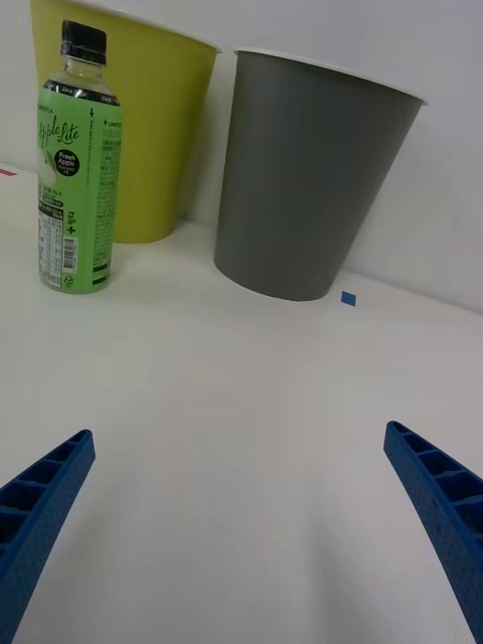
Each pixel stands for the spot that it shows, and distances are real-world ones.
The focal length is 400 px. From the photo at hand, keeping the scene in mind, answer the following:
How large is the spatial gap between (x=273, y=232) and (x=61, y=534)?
1.070ft

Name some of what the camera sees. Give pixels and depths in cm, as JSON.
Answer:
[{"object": "green bottle", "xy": [75, 166], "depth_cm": 30.1}, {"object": "gray bin", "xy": [307, 182], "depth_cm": 38.3}, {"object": "light green bin", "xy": [151, 132], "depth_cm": 41.9}]

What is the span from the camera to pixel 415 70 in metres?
0.47

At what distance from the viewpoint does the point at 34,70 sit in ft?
1.88

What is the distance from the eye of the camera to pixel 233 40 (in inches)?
19.58

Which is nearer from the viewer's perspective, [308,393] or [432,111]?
[308,393]

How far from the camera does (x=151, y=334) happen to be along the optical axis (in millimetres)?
336

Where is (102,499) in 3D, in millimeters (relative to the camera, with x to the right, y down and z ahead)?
(-71, 91, 202)

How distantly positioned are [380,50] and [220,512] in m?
0.53

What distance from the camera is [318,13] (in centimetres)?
46.5

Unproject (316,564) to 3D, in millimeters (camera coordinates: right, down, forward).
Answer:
(39, 124, 200)

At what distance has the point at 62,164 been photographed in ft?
0.98

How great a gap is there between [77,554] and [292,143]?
353 millimetres

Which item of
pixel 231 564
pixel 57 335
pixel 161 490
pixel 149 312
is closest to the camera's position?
pixel 231 564

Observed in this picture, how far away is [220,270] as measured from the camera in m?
0.48

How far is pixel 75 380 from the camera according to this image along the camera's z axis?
0.27 meters

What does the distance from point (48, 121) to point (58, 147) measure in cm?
1.8

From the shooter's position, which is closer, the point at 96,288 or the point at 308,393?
the point at 308,393
